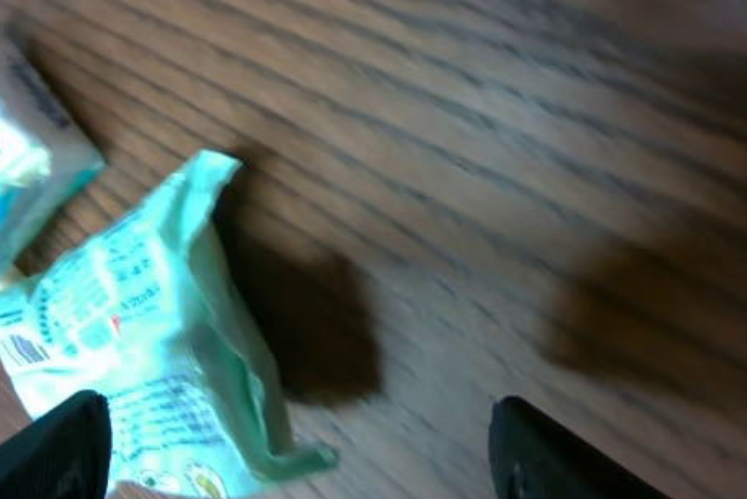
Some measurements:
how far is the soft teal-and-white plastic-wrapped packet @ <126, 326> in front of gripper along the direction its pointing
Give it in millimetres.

About 28 mm, forward only.

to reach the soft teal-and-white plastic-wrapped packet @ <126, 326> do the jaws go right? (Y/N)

N

